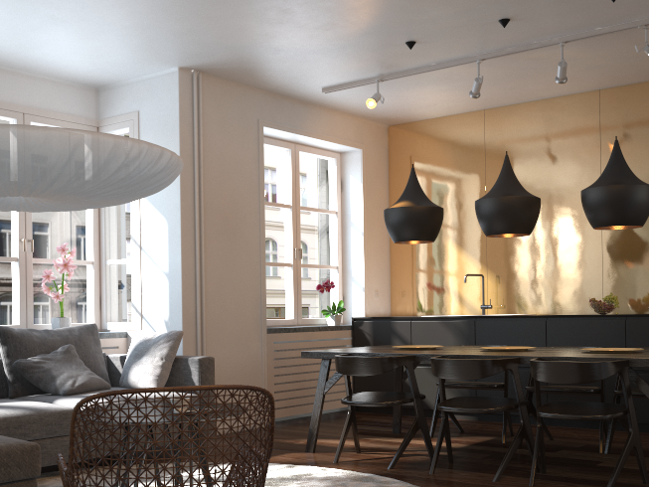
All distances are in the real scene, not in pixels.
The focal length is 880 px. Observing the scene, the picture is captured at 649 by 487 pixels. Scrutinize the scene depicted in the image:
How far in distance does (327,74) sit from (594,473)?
362 centimetres

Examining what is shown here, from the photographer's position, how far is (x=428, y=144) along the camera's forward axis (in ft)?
28.3

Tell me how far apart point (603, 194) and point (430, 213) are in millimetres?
1211

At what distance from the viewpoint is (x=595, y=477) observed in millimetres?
4837

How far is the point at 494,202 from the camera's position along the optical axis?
551 centimetres

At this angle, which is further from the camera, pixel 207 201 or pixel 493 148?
pixel 493 148

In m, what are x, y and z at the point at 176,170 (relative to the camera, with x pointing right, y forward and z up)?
(-0.66, 3.91, 0.32)

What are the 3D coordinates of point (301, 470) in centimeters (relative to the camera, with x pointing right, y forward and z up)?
(-13, 508, -133)

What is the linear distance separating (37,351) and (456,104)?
4326 mm

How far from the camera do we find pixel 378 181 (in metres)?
8.72

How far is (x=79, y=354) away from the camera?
6.03 meters

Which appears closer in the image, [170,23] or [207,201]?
[170,23]

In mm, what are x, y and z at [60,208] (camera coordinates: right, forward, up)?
(-1233, 4092, 164)

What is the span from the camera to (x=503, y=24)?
576 centimetres

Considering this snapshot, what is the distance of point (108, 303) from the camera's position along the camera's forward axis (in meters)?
18.9

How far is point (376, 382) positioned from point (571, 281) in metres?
1.94

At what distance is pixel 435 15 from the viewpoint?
5645 mm

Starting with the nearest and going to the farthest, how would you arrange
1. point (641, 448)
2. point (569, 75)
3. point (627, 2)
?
point (641, 448) → point (627, 2) → point (569, 75)

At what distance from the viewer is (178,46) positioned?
242 inches

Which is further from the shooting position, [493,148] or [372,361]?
[493,148]

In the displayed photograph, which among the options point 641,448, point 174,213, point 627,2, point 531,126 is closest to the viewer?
point 641,448

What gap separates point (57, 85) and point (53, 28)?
4.14 feet

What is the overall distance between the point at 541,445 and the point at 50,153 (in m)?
3.13
